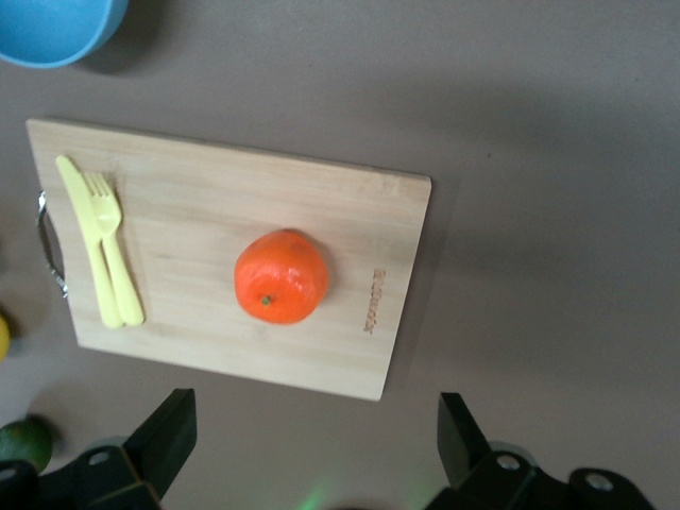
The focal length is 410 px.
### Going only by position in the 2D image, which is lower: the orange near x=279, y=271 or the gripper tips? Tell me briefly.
In the 2D image, the gripper tips appear lower than the orange near x=279, y=271.

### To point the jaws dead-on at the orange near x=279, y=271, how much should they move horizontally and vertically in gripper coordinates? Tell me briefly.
Go 3.7 cm to the left and 4.0 cm up.

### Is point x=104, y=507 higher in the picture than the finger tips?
No.

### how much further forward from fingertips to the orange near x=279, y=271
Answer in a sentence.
To be level with the orange near x=279, y=271, the gripper must still advance 14.9 cm.

